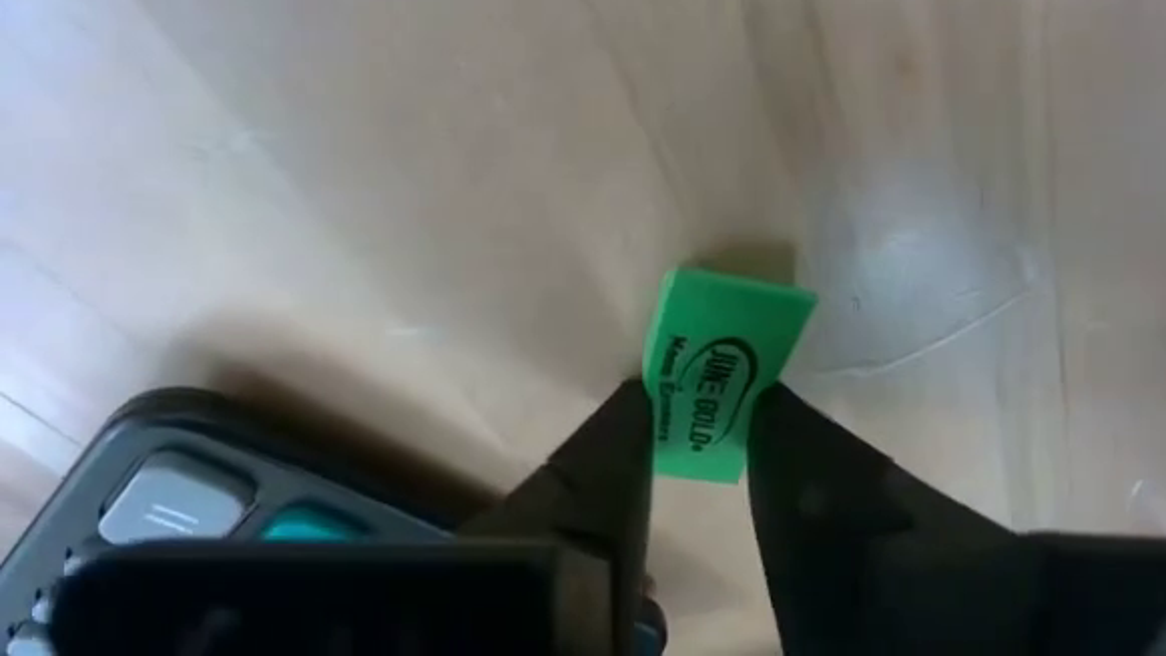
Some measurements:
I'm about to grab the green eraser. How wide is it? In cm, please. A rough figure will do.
2 cm
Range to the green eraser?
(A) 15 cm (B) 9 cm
(B)
